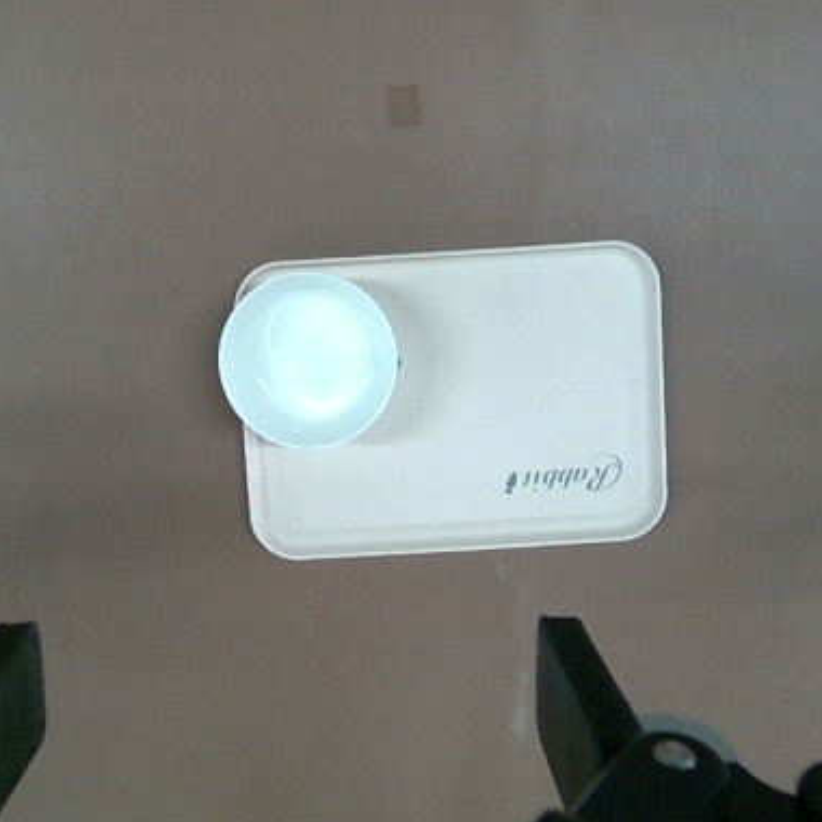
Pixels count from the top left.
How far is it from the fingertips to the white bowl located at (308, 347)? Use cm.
43.2 cm, roughly.
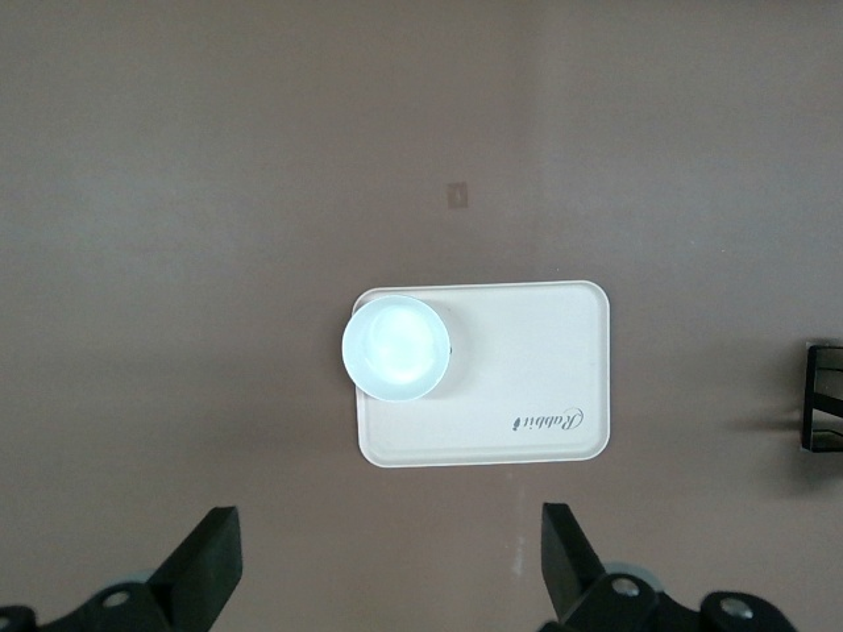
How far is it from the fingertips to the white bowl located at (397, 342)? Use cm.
43.6 cm, roughly.
